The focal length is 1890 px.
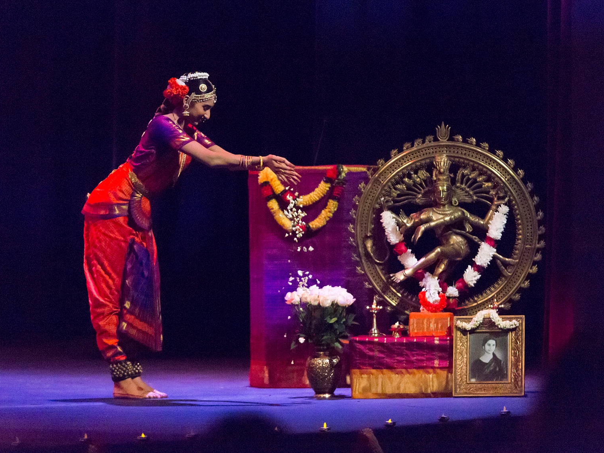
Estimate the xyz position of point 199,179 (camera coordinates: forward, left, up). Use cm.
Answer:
(1534, 83, 38)

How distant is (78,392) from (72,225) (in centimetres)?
480

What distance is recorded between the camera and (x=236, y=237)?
15.5 m

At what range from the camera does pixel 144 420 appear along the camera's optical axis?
915 cm

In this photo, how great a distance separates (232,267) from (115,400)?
16.5 ft

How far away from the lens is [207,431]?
8435 millimetres

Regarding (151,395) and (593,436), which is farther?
(151,395)

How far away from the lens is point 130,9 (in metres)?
14.7

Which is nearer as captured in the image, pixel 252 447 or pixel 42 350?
pixel 252 447

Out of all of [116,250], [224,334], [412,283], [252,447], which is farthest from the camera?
[224,334]

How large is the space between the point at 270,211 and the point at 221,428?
330cm

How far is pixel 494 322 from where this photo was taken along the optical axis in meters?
10.9

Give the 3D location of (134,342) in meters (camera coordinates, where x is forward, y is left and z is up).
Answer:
(10.79, 0.96, -0.66)

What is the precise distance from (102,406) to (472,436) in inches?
98.6

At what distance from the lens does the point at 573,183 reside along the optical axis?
12.1 m

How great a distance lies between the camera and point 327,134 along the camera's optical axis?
13.8 metres

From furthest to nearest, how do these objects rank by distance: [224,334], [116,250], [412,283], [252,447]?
[224,334] → [412,283] → [116,250] → [252,447]

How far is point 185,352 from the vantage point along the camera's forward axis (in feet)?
49.7

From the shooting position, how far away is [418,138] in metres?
12.4

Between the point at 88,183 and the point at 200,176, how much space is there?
1.02 m

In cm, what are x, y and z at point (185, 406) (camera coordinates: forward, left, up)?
(998, 62, -95)

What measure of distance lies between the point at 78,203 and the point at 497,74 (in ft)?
13.4

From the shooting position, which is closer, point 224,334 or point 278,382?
point 278,382
